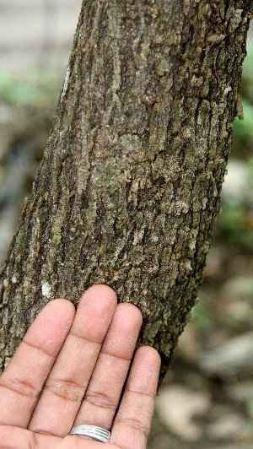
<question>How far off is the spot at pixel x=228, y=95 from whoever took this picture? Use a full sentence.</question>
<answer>The camera is separated from the spot at pixel x=228, y=95 by 289 mm.</answer>
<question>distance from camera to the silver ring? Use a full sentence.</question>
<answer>The depth of the silver ring is 312 mm.</answer>
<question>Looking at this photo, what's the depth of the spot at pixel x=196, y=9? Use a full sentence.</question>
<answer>In camera coordinates, the spot at pixel x=196, y=9 has a depth of 274 mm.</answer>
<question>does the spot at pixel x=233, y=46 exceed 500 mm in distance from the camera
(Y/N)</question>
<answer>N</answer>
